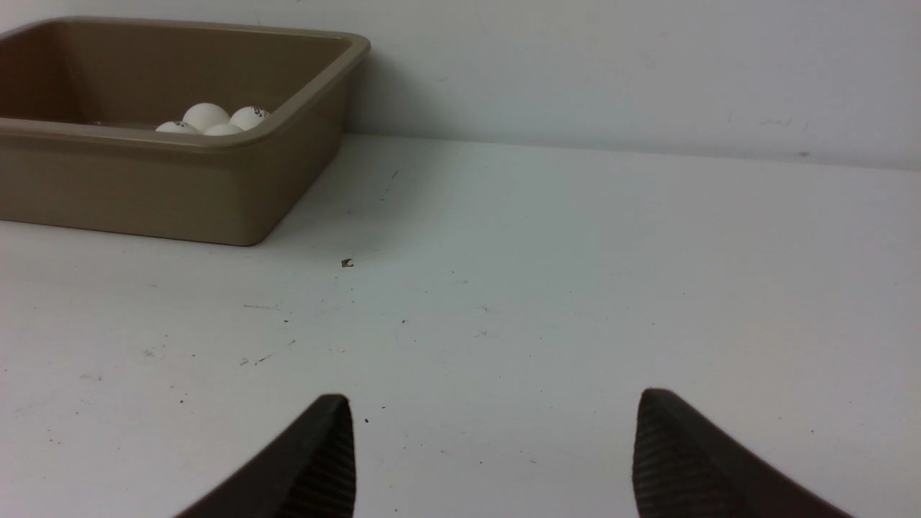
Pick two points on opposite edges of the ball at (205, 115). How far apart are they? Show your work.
Real size ~ 3.1 cm
Opposite edges: (187, 123), (223, 109)
Size in the image = sqrt((223 - 187)**2 + (123 - 109)**2) = 39 px
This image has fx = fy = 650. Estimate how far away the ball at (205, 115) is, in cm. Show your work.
Distance from the camera = focal length * real size / size in the image = 650 * 3.1 / 39 = 51.7 cm
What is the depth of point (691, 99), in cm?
55.7
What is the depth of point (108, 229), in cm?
45.3
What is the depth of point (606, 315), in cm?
38.7
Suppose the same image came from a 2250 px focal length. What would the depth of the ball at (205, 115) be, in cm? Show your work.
Distance from the camera = focal length * real size / size in the image = 2250 * 3.1 / 39 = 178.8 cm
